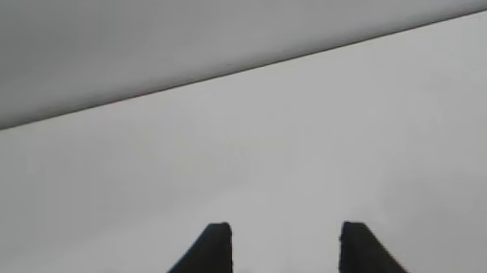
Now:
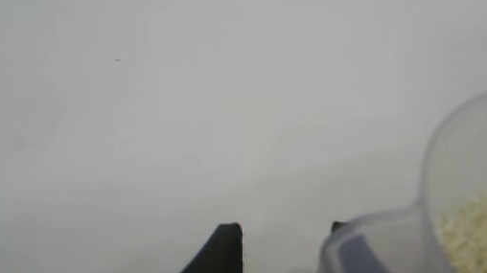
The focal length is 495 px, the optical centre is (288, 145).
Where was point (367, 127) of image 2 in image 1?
out of view
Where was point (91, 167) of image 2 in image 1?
out of view
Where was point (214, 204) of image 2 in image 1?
out of view
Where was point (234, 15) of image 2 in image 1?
[160, 213]
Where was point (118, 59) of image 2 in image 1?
out of view
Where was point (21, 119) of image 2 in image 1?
out of view
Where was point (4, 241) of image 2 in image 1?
out of view
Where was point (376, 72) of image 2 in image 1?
out of view
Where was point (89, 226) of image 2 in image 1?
out of view
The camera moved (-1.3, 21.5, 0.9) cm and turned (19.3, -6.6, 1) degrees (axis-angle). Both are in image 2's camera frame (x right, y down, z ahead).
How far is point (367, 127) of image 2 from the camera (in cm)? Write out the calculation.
In image 1: out of view, so can't triangulate
Depth by eye ~ 21.4 cm
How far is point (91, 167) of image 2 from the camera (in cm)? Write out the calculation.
In image 1: out of view, so can't triangulate
Depth by eye ~ 19.5 cm
